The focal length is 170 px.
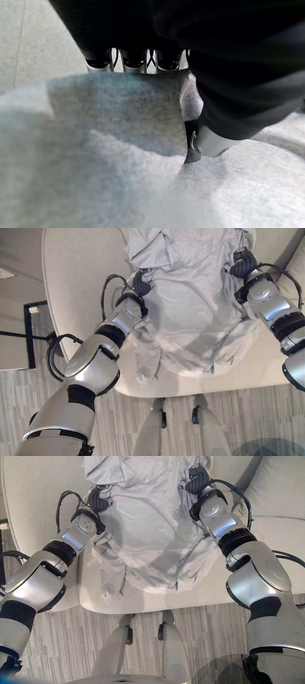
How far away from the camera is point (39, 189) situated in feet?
0.31

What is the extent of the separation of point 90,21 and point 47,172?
0.277 feet

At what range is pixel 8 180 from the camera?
0.290 ft

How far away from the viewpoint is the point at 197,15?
5.0cm

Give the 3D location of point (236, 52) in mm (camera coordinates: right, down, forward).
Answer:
(25, -18, 52)

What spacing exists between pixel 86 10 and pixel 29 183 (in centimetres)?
9.2

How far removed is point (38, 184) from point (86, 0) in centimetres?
9.5

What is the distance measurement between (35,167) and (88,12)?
0.09m

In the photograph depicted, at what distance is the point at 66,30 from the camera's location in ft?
0.58

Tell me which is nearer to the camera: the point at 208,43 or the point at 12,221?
the point at 208,43

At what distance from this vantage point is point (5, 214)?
83 millimetres

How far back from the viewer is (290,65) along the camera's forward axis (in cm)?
5.0

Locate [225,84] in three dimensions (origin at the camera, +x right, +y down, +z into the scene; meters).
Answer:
(0.027, -0.011, 0.063)

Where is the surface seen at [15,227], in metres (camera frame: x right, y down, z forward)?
(-0.070, 0.058, 0.083)

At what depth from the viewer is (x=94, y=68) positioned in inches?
4.41

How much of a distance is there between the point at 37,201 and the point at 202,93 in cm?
10.4

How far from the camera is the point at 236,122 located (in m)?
0.08

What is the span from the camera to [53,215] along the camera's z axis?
0.303ft

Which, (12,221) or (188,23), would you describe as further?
(12,221)

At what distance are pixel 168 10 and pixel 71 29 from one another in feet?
0.15
